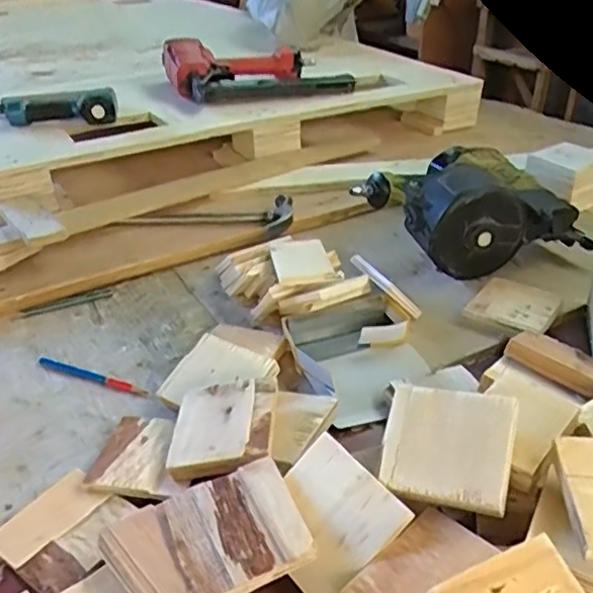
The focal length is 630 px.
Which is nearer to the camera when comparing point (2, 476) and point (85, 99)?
point (2, 476)

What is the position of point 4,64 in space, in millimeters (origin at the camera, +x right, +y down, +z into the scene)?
(-616, -490, 1327)

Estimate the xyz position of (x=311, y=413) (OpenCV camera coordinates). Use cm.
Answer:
(1.3, 10.2, 55.1)

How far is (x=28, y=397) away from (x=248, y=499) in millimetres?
290

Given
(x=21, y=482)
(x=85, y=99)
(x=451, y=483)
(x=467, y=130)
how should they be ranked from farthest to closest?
(x=467, y=130) → (x=85, y=99) → (x=21, y=482) → (x=451, y=483)

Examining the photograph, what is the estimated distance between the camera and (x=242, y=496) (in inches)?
18.21

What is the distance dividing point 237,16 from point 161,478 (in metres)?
2.236

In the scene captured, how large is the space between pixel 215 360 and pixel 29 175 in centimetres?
47.1

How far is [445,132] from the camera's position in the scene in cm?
122.8

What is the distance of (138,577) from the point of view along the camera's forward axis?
42.9 cm

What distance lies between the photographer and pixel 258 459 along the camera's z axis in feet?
1.598

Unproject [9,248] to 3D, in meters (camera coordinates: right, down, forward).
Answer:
(-0.362, -0.061, 0.793)

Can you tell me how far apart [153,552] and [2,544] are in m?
0.128

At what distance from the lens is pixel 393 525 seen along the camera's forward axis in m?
0.435

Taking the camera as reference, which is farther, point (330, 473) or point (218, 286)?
point (218, 286)

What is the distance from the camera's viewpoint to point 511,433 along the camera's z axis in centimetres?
44.0

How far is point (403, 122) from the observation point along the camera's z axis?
1.307 metres

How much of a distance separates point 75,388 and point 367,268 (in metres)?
0.340

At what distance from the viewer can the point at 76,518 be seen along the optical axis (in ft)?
1.622

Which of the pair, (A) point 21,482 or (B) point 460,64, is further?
(B) point 460,64

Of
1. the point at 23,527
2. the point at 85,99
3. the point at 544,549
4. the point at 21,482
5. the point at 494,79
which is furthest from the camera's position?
the point at 494,79

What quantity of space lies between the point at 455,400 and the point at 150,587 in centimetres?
25.1

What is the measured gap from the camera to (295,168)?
40.29 inches
